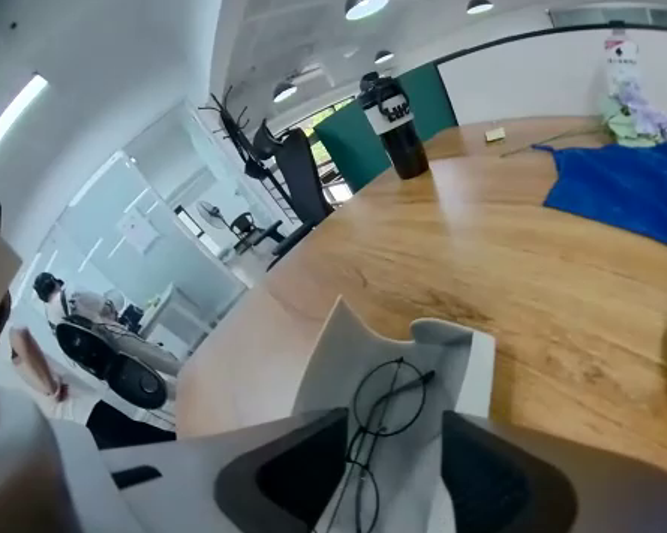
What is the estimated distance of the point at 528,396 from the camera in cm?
8.2

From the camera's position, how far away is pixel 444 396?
0.115m

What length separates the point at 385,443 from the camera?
0.378 ft

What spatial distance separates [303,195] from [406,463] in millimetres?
1322

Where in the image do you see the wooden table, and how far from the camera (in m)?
(573, 301), 0.098 m

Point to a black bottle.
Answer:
[397,128]

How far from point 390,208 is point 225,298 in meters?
2.934

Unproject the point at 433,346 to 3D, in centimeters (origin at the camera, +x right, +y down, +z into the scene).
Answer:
(6.8, 5.5, 13.9)

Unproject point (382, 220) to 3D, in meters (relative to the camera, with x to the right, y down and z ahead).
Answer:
(0.075, -0.072, 0.347)

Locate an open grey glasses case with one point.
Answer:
(471,367)

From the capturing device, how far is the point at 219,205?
416.2 centimetres

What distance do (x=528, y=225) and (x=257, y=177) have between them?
197.3 centimetres

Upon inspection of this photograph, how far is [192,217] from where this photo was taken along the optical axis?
4.086 metres

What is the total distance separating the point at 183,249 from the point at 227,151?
1.184 metres

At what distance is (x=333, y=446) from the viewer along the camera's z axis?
0.073 metres

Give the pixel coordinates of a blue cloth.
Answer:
(645, 193)

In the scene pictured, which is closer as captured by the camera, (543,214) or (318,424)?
(318,424)

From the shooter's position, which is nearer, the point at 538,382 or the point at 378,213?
the point at 538,382

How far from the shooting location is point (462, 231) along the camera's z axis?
0.221 m

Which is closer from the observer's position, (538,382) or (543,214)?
(538,382)

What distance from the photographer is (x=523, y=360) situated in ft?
0.321
